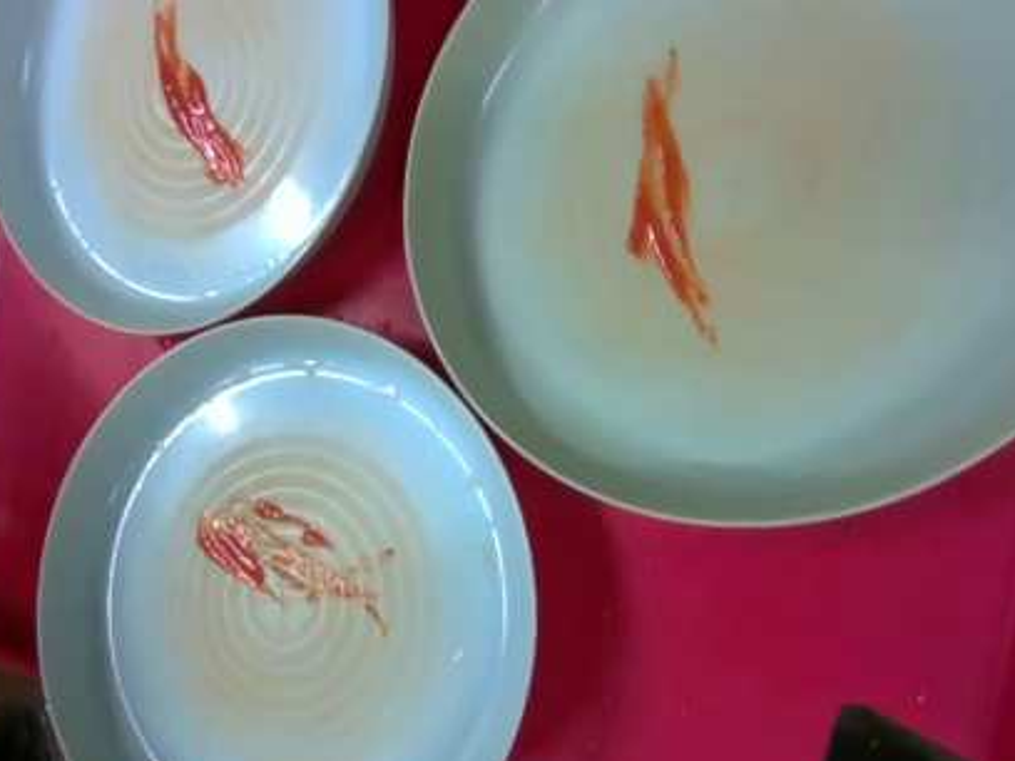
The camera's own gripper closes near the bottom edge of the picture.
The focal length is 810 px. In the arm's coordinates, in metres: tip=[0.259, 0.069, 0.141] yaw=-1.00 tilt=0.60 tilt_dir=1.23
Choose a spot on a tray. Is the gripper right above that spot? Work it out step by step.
Tray: pixel (921, 610)
Spot straight below the gripper: (640, 583)
Offset right in the image: about 0.071 m
Offset up in the image: about -0.003 m
Image right, in the arm's axes = (cos(yaw), sin(yaw)) = (cos(-1.00), sin(-1.00)) = (0.540, -0.841)
Image up, in the arm's axes = (-sin(yaw), cos(yaw)) = (0.841, 0.540)
Move = offset right * image right + offset up * image up = 0.071 * (0.540, -0.841) + (-0.003) * (0.841, 0.540) = (0.036, -0.061) m
Goal = tip + move = (0.259, 0.069) + (0.036, -0.061) = (0.295, 0.008) m
Distance to move = sqrt(0.036^2 + (-0.061)^2) = 0.071 m
Lined up (within 0.02 m)? 0.071 >= 0.02, so no
